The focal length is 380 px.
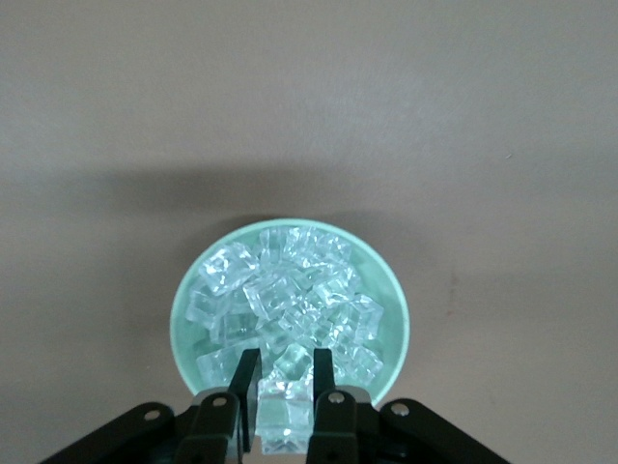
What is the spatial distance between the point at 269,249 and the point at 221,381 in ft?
0.283

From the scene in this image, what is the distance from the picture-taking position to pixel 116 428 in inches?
4.03

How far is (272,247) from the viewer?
0.213 metres

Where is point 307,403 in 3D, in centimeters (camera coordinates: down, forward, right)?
(8.0, 17.5, -0.2)

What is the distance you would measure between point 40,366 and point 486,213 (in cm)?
33.2

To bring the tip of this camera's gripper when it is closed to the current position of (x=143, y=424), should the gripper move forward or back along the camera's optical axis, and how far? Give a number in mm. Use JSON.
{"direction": "back", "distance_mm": 60}

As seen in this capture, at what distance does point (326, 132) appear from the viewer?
0.238 m

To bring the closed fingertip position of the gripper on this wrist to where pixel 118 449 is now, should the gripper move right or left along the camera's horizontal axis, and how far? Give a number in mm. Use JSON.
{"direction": "left", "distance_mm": 39}

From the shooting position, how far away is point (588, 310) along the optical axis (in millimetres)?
268

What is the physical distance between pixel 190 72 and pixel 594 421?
38.7 cm

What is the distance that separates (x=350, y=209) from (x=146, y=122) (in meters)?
0.141

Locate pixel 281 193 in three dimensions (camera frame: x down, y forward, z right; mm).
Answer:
(-26, 245, -19)

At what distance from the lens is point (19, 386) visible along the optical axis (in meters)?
0.269

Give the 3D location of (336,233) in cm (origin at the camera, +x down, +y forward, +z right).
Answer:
(0.0, 19.8, 1.3)

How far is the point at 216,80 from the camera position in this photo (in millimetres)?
230

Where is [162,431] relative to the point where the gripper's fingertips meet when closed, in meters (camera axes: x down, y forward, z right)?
(-0.004, -0.059, -0.031)

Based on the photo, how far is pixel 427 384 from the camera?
0.277 meters

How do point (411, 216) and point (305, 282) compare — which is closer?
point (305, 282)

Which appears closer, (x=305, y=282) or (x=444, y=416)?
(x=305, y=282)

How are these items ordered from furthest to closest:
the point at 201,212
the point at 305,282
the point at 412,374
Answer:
the point at 412,374 > the point at 201,212 > the point at 305,282

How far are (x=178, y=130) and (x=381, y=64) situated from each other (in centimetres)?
13.4

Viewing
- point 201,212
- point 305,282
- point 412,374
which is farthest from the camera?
point 412,374

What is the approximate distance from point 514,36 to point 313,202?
0.531ft

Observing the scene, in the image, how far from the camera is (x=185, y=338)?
0.707 feet

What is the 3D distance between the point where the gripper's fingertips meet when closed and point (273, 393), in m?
0.021

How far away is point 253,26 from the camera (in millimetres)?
224

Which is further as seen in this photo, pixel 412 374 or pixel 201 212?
pixel 412 374
